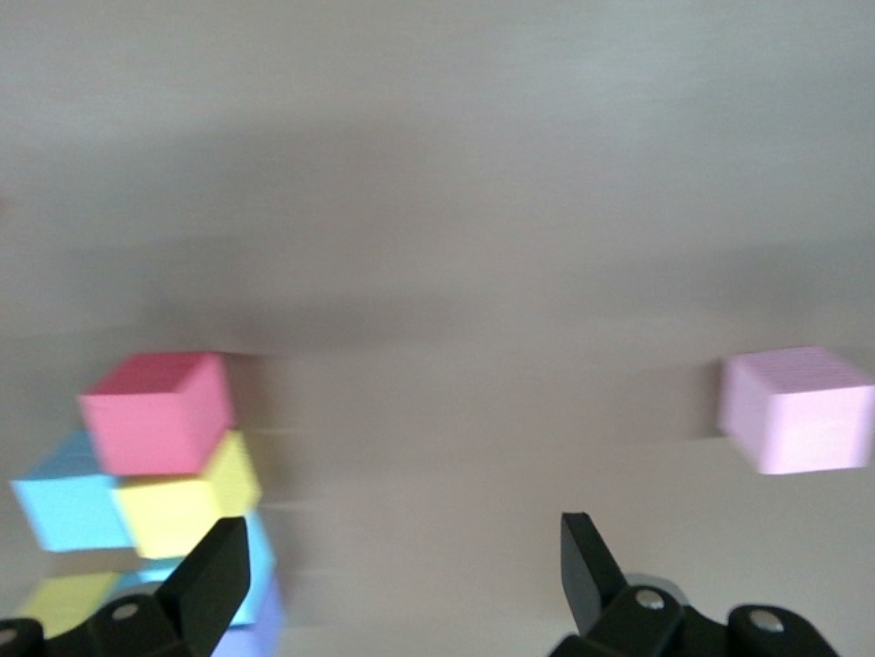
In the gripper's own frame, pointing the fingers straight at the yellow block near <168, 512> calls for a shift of 0.166m left and 0.080m down.
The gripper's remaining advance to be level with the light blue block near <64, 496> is 0.174m.
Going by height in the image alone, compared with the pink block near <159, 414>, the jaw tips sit lower.
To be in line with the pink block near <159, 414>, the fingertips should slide 0.157m left.
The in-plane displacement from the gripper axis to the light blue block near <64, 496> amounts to 0.233m left and 0.069m down.
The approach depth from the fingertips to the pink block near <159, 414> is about 0.153m.
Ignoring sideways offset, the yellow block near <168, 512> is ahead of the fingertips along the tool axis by 0.173m.
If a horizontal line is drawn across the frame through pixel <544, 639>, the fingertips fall above it.
